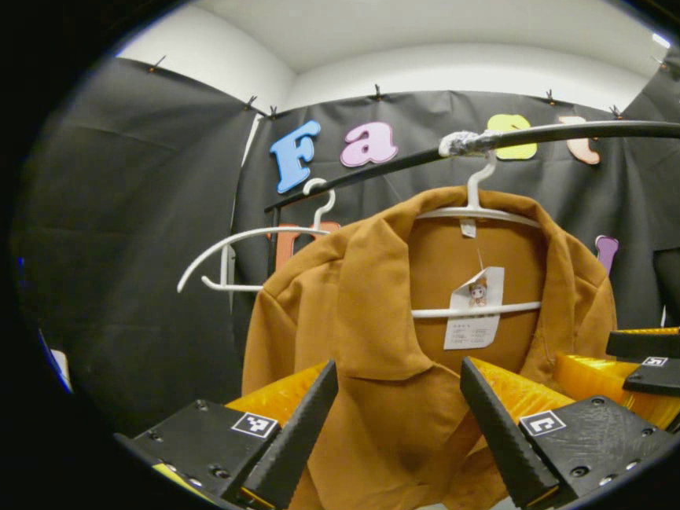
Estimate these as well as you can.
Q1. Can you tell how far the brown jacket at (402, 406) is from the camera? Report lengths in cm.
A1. Looks like 16.3 cm.

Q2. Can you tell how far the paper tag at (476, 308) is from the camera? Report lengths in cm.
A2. Looks like 18.2 cm.

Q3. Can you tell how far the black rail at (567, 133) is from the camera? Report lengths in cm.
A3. Looks like 11.5 cm.

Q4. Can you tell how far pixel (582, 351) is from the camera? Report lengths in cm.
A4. Looks like 13.0 cm.

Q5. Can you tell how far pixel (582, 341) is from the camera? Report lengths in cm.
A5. Looks like 13.4 cm.

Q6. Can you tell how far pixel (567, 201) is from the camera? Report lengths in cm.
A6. Looks like 52.3 cm.

